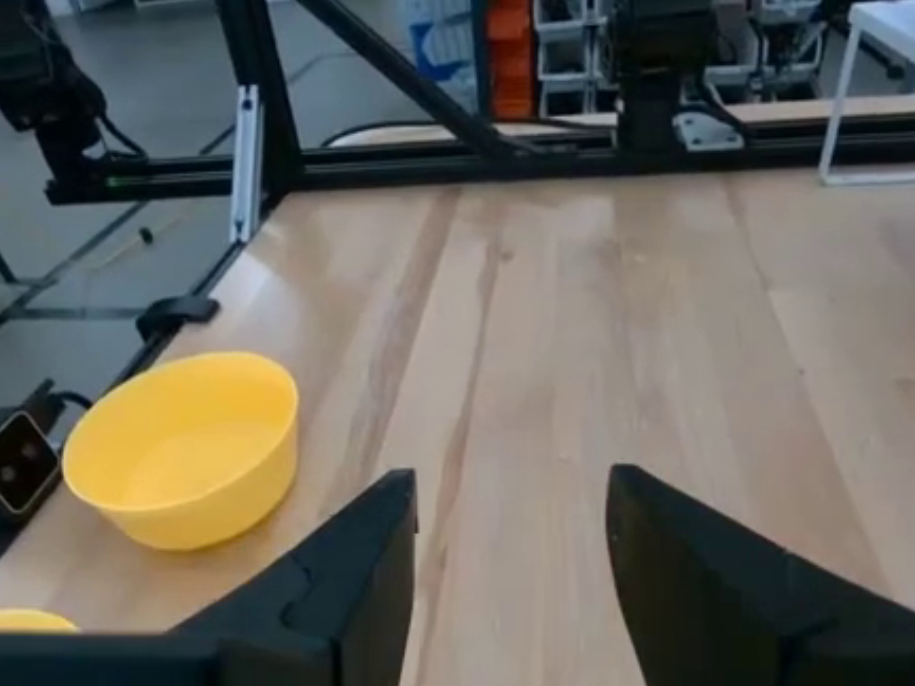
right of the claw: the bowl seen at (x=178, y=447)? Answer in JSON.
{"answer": false}
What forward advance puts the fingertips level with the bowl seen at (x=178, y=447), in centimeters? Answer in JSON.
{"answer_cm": 25.8}
